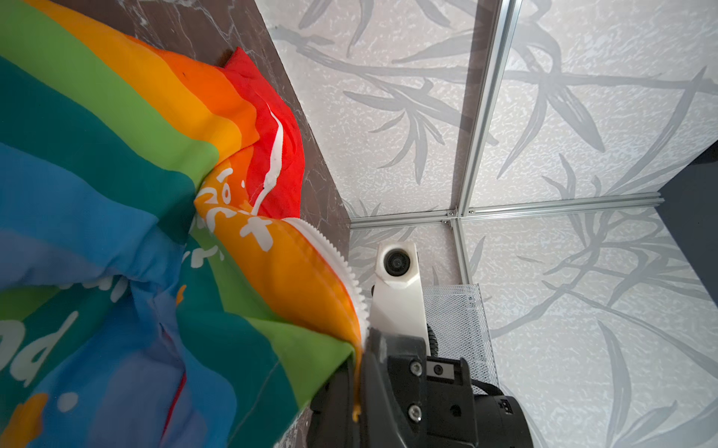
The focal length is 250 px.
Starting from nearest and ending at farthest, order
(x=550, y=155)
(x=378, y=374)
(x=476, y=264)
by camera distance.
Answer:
(x=378, y=374) < (x=550, y=155) < (x=476, y=264)

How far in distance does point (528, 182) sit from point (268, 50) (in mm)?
753

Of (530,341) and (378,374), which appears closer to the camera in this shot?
(378,374)

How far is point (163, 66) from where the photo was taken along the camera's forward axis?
18.7cm

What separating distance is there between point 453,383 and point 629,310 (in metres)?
0.820

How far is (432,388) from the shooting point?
159mm

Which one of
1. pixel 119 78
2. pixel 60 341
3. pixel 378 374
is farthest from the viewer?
pixel 119 78

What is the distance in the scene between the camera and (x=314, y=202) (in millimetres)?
564

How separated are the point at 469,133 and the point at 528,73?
0.511 ft

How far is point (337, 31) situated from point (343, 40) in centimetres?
1.7

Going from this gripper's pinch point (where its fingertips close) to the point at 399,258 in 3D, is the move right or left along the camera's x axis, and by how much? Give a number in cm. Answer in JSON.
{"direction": "right", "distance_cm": 3.5}

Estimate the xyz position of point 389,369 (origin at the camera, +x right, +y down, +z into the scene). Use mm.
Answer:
(19, 81, 149)

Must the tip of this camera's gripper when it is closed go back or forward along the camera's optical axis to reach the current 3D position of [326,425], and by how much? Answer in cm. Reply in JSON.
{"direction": "back", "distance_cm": 3.1}

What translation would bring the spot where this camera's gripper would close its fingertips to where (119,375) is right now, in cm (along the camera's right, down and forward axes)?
(-14.1, 3.4, 5.6)

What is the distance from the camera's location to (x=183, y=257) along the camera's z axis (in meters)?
0.175

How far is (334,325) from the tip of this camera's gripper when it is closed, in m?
0.017

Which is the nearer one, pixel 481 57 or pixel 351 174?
pixel 481 57

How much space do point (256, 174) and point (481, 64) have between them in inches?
18.66

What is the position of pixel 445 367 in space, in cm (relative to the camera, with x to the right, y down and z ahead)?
(6.0, 9.2, 17.2)

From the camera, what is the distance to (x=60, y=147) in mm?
135

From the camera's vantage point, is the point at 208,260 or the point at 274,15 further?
the point at 274,15

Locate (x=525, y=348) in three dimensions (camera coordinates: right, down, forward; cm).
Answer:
(44.6, 31.2, 66.8)

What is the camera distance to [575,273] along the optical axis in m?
0.725

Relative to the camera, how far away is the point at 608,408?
1.899 ft

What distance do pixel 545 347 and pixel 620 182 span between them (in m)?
0.500

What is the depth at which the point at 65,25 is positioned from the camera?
14.1cm

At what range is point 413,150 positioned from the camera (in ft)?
2.209
